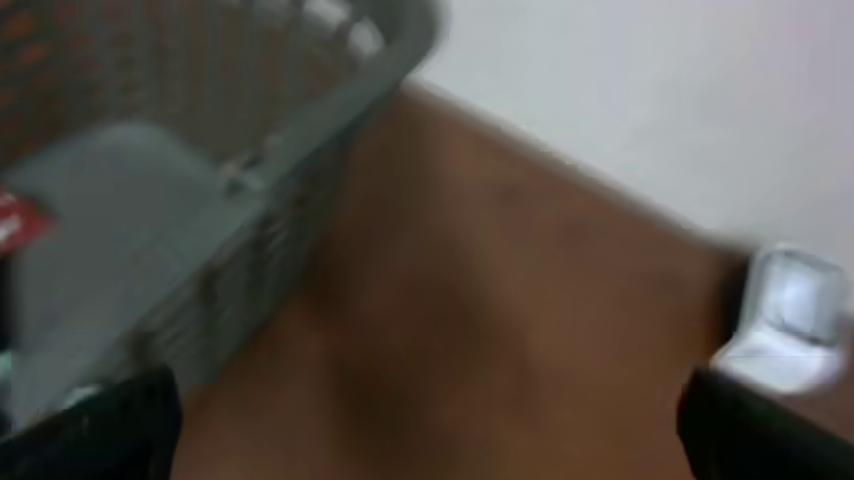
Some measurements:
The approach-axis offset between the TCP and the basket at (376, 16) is 0.230 meters.
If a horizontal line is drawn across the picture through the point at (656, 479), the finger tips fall above it.
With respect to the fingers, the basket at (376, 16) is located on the left.
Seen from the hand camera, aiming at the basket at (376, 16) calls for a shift up.
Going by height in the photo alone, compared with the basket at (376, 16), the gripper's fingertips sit lower.
